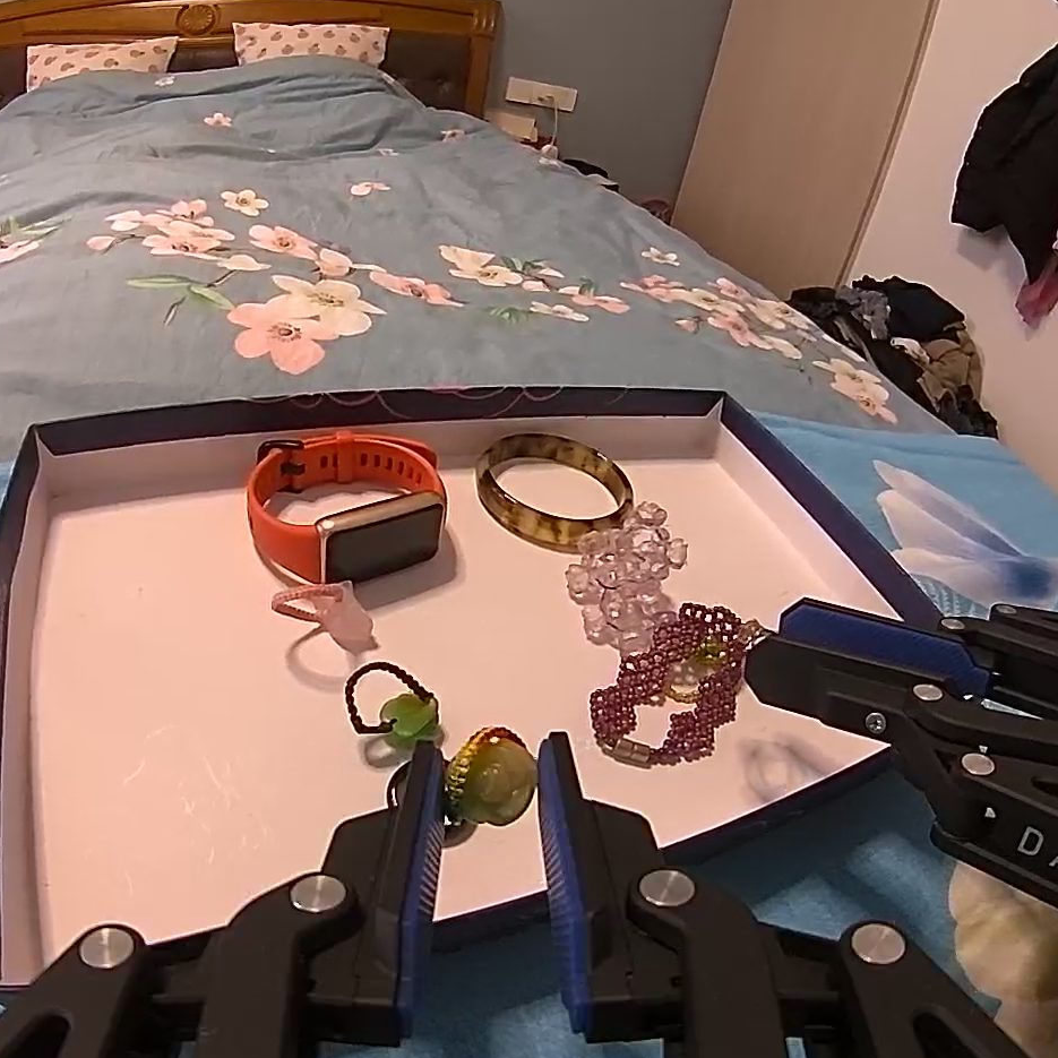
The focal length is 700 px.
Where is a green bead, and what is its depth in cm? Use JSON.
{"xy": [500, 782], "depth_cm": 12.0}
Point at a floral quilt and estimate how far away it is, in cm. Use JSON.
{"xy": [274, 225], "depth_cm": 68.5}
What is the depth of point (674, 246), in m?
0.999
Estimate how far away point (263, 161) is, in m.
1.034
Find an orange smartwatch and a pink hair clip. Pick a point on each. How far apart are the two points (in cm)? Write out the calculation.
Orange smartwatch: pixel (362, 542), depth: about 20.5 cm
Pink hair clip: pixel (330, 609), depth: about 19.7 cm
Offset in the image plane: about 2.1 cm
Depth offset = 20.5 - 19.7 = 0.8 cm
Distance = sqrt(offset in the image plane^2 + depth offset^2) = sqrt(2.1^2 + 0.8^2) = 2.2 cm
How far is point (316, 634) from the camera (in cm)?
20.0
